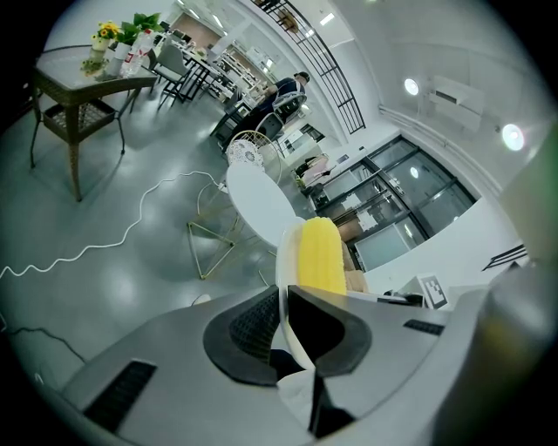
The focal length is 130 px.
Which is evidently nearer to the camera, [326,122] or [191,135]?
[191,135]

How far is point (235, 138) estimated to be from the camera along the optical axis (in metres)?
0.933

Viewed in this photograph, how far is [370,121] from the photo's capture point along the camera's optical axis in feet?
13.273

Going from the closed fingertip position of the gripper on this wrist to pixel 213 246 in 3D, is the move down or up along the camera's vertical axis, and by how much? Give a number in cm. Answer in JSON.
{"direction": "down", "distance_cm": 13.3}

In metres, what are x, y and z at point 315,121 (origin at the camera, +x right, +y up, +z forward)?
(1.527, 4.482, 4.921)

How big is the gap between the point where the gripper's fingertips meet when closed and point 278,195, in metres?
0.711

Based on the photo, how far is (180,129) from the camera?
1218 mm

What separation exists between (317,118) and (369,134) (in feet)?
7.178

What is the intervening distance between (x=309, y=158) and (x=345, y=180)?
1559mm

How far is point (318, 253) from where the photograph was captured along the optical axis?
0.134 metres

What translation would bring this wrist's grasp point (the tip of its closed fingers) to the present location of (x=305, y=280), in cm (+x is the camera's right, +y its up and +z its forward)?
(1.8, -0.7, 1.8)

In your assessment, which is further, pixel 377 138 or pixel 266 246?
pixel 377 138

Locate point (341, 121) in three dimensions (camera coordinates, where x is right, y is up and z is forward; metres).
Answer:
(2.292, 3.827, 4.021)

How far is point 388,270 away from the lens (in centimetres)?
244.5

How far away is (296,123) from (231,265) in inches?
257.53

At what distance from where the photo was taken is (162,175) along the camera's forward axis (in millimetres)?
832

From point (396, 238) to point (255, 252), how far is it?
11.899ft

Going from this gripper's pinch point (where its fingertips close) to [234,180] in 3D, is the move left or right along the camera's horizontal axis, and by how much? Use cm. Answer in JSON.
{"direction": "left", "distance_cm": 18.7}

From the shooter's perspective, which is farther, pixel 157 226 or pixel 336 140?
pixel 336 140

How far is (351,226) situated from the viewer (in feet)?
12.215

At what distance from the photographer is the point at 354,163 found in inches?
170.65

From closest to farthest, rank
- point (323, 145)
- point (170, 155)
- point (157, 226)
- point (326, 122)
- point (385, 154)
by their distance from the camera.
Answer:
1. point (157, 226)
2. point (170, 155)
3. point (385, 154)
4. point (326, 122)
5. point (323, 145)

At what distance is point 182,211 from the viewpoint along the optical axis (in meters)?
0.873

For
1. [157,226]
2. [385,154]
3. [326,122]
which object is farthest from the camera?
[326,122]

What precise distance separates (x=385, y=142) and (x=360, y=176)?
5.951ft

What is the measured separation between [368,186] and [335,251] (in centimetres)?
477.6

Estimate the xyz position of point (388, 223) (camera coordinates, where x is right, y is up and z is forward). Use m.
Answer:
(2.987, -0.030, 3.074)
